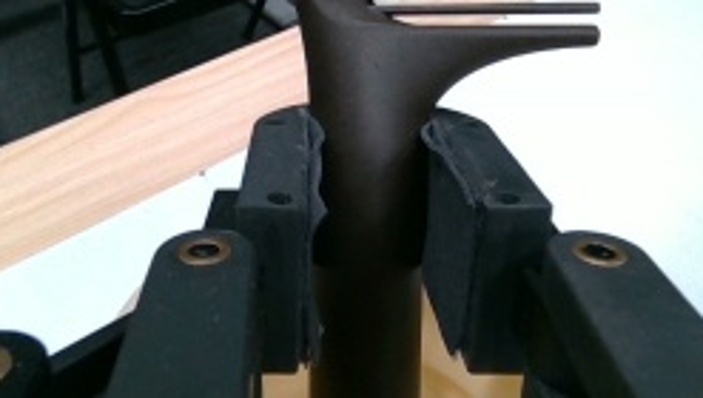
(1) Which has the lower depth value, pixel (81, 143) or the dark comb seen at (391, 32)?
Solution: the dark comb seen at (391, 32)
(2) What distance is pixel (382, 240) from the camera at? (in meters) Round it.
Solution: 0.10 m
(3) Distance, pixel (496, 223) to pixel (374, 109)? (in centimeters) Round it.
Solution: 3 cm
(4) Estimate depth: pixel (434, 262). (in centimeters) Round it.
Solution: 10 cm
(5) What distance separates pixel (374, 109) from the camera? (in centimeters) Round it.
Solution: 10 cm
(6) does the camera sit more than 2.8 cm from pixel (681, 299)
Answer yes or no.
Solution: yes
